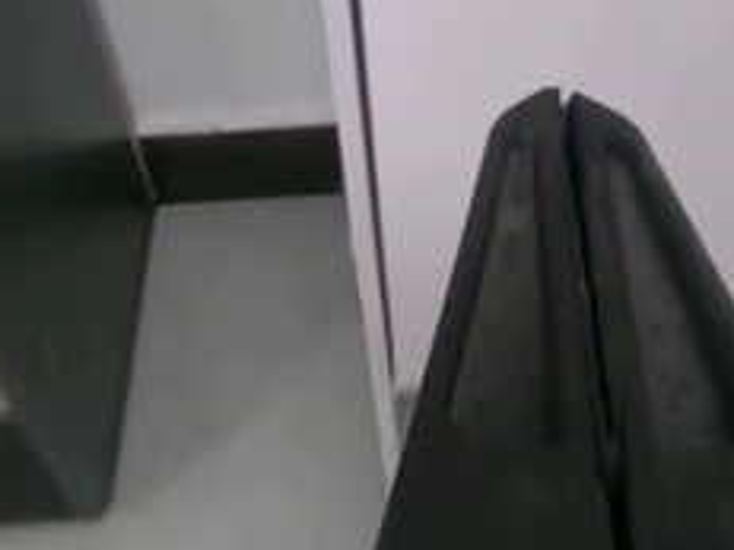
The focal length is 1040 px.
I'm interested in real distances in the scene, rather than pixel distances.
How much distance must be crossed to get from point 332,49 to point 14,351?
0.815ft

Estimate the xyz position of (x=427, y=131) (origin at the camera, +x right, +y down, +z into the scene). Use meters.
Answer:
(0.023, -0.054, 0.387)

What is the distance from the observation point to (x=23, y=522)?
62.7 centimetres

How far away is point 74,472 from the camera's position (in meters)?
0.594

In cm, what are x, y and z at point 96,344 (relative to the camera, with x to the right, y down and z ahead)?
(-15.7, 3.9, 63.9)

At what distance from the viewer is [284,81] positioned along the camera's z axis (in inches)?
27.51

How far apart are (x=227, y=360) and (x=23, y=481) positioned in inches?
5.89

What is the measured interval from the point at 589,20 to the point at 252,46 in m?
0.368

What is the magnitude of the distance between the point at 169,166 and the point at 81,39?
147 mm

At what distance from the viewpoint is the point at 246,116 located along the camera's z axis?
0.723 metres

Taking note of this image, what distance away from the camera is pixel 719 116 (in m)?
0.386

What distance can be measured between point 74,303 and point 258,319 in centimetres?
14.5

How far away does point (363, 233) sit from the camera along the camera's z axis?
43.2 cm

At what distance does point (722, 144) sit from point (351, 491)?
13.07 inches

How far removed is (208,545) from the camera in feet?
2.048

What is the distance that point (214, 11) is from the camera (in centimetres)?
65.5

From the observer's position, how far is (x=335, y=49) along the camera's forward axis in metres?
0.355

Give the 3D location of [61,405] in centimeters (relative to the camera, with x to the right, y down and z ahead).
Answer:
(-15.8, 6.7, 57.6)
